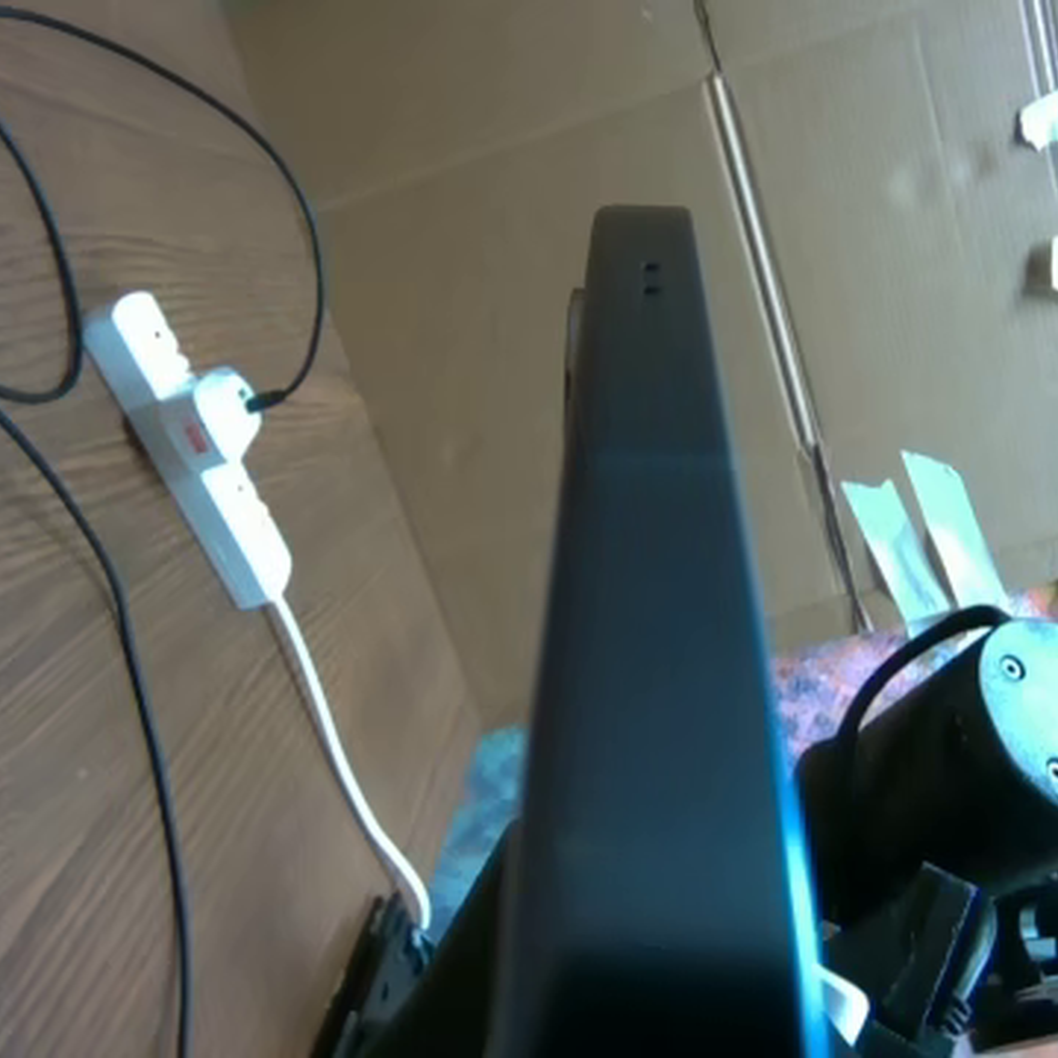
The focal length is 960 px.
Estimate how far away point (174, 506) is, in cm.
58.3
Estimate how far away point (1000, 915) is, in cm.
29.3
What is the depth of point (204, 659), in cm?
56.3
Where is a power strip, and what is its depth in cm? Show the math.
Position in the image: (186, 409)
Edges: (126, 295), (286, 573)
Size in pixels = sqrt((286 - 126)**2 + (573 - 295)**2) = 321 px
True size ~ 19.9 cm
Depth = focal length * true size / size in pixels = 960 * 19.9 / 321 = 59.5 cm
